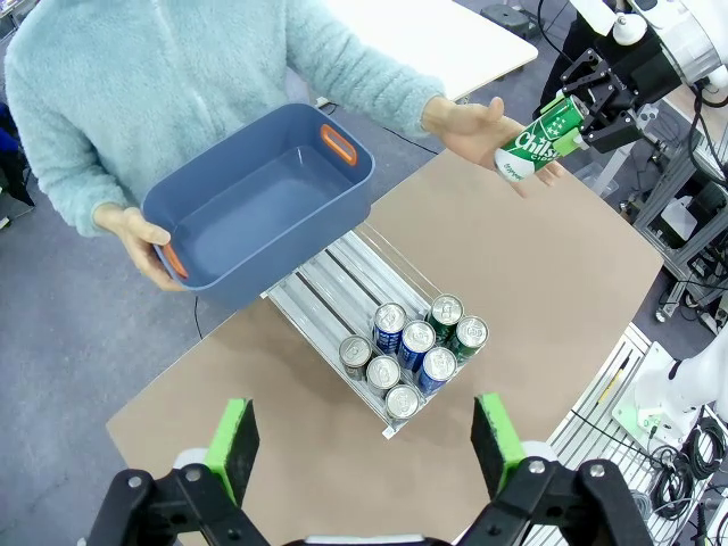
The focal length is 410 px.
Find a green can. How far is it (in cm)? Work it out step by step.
Location: (446, 313)
Opposite edges: (430, 310), (455, 325)
Span in the image = √((455 − 430)² + (325 − 310)²) = 29 px
Physical span ≈ 4.7 cm
Distance = focal length × physical span / span in the image = 410 × 4.7 / 29 = 66.4 cm
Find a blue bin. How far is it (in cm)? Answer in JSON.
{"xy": [258, 204], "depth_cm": 63.6}
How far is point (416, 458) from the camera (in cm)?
66.9
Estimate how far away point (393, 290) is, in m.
0.797
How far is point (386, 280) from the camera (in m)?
0.807
